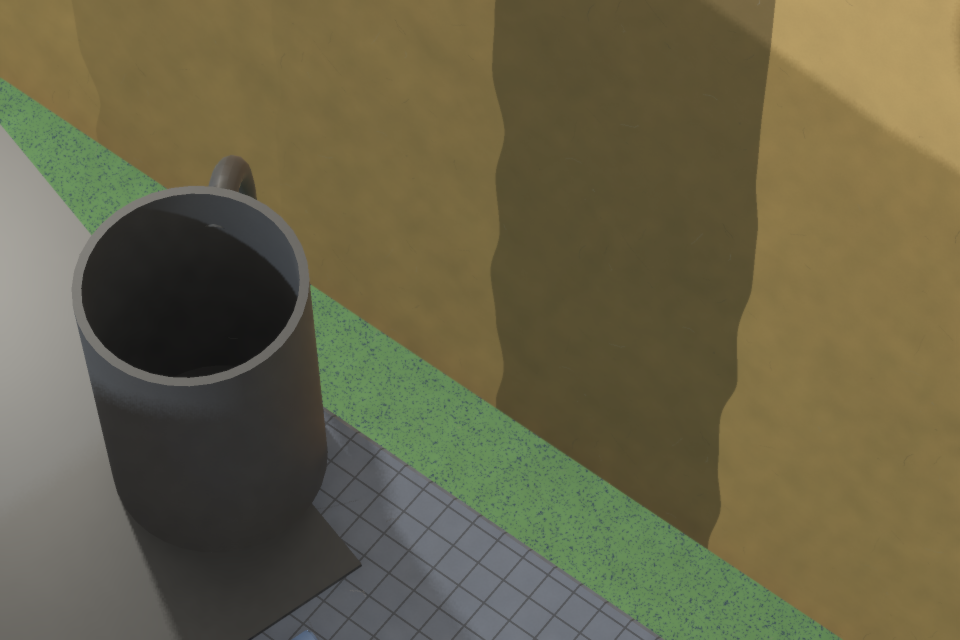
Compared to the mug at pixel (x=199, y=318), how much farther from the lens is pixel (x=516, y=465)? Answer in a sentence.
Answer:
Pixel (x=516, y=465) is farther by 0.79 meters.
1 meter — is pixel (x=583, y=384) closer than that to the camera? Return a boolean.
Answer:
false
How far apart, point to point, are the mug at pixel (x=199, y=318) and pixel (x=178, y=248)? Tell me briefly.
Answer:
approx 0.04 meters
camera to pixel (x=56, y=259) distance pls
Tell me briefly.
Answer:
Approximately 1.07 meters.
How far is pixel (x=910, y=459) from where the picture was taken? Tell me briefly.
Answer:
About 1.54 meters from the camera.
Quick sanity check: pixel (x=187, y=586) more than 2 meters out from the camera? Return a boolean.
Answer:
false
